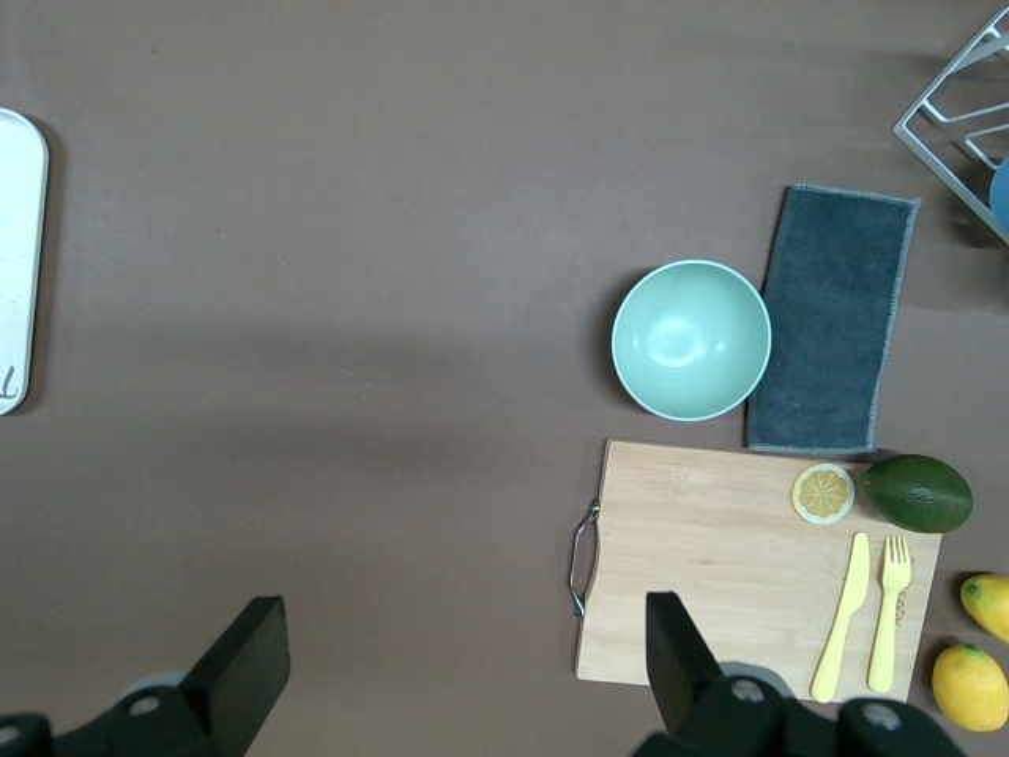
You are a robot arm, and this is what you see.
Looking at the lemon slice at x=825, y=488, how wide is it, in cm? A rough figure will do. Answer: approximately 6 centimeters
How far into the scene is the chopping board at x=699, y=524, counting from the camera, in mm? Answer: approximately 565 millimeters
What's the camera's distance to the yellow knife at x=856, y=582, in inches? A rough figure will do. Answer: approximately 23 inches
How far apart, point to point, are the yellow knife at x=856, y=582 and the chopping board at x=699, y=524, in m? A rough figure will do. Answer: approximately 0.17 meters
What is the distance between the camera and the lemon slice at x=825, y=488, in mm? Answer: approximately 561 millimeters
